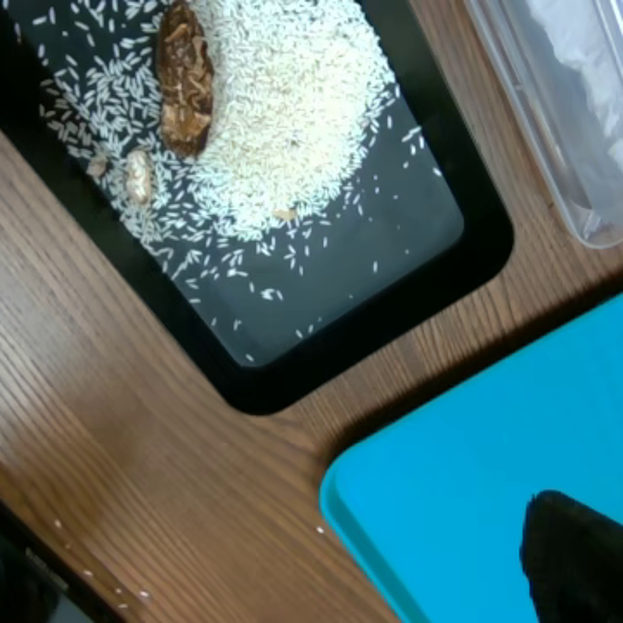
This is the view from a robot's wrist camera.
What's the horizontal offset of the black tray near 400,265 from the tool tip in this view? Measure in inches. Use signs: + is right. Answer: +3.4
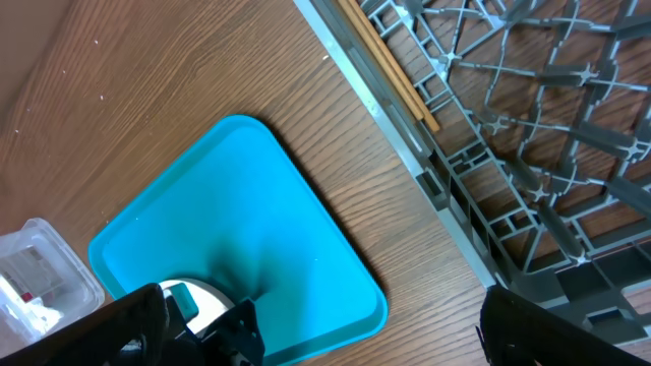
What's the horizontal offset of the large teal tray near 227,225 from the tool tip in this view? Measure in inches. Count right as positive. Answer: -4.9
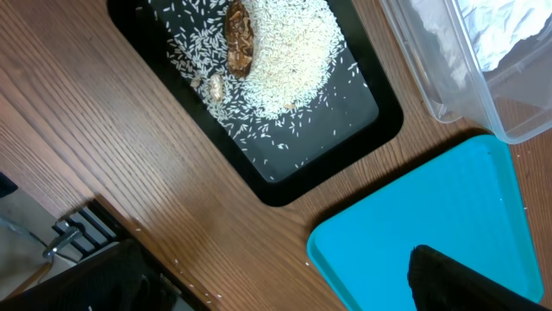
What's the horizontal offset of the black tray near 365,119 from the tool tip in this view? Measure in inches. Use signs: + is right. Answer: +4.2
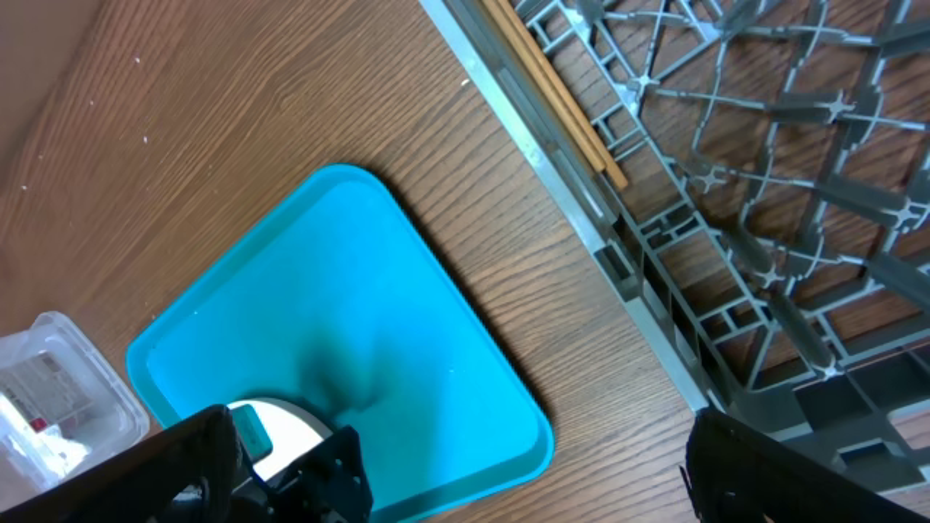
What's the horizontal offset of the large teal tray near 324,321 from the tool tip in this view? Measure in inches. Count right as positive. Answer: -4.9
